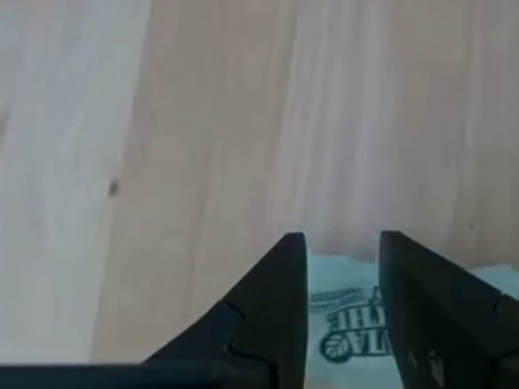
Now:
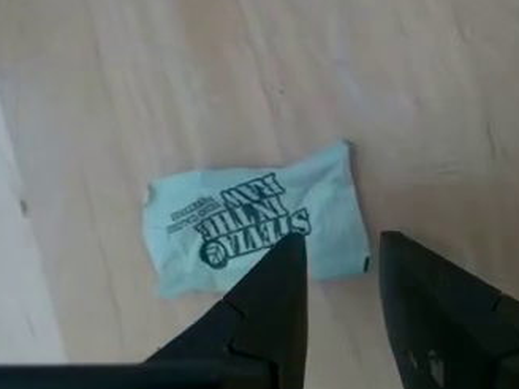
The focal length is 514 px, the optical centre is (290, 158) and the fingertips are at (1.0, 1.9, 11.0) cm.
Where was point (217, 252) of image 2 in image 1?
[338, 345]
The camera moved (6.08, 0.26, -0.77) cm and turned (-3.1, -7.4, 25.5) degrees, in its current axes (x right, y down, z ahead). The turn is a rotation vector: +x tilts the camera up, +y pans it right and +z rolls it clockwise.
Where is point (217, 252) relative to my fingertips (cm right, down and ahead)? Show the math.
Match in image 1: (338, 345)
Lens distortion: small
With the camera's turn undone = (338, 345) rotated by (3.1, 7.4, -25.5) degrees = (474, 266)
Disparity in x = 474 - 217 = 257 px
Pixels from centre = 474 - 290 = 184 px
Depth = (focal length · move right - pixels from centre · move ahead) / disparity = (514 · 6.08 - 184 · (-0.77)) / 257 = (3125.12 - (-141.68)) / 257 = 3266.8 / 257 = 12.7 cm
Right of the camera = (x - centre x) · depth / focal length = (217 - 290) · 12.7 / 514 = -1.8 cm
Down from the camera = (y - centre y) · depth / focal length = (252 - 158) · 12.7 / 514 = 2.3 cm
From the fingertips = (right, down, depth) - fingertips = (-1.8, 2.3, 12.7) - (1.0, 1.9, 11.0) = (-2.8, 0.4, 1.7) cm
Between the fingers? maybe
